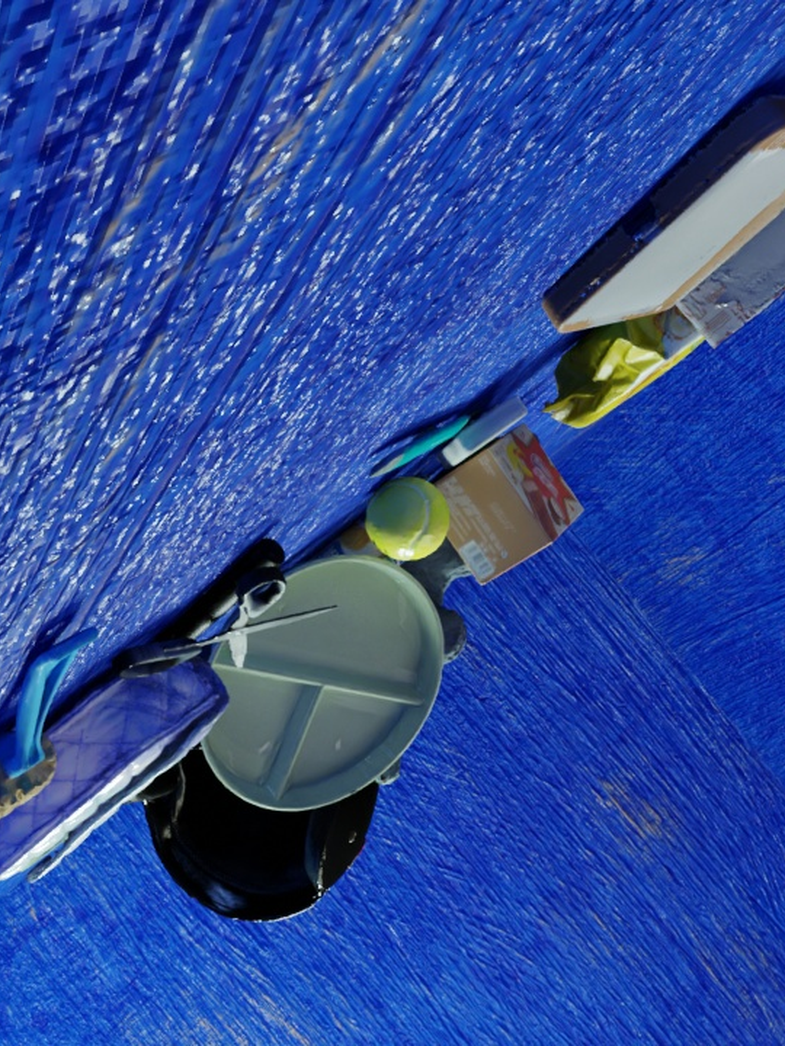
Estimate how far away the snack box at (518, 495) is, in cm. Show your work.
Edges: (449, 542), (557, 470)
True span across the view ≈ 10.8 cm
Span in pixels = √((557 − 449)² + (542 − 470)²) = 130 px
Focal length ≈ 1330 px
Depth = focal length × true span ÷ span in pixels = 1330 × 10.8 ÷ 130 = 110.5 cm
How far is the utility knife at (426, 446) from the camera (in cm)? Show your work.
Edges: (371, 473), (470, 418)
True span across the view ≈ 7.9 cm
Span in pixels = √((470 − 371)² + (473 − 418)²) = 113 px
Depth = focal length × true span ÷ span in pixels = 1330 × 7.9 ÷ 113 = 93.0 cm
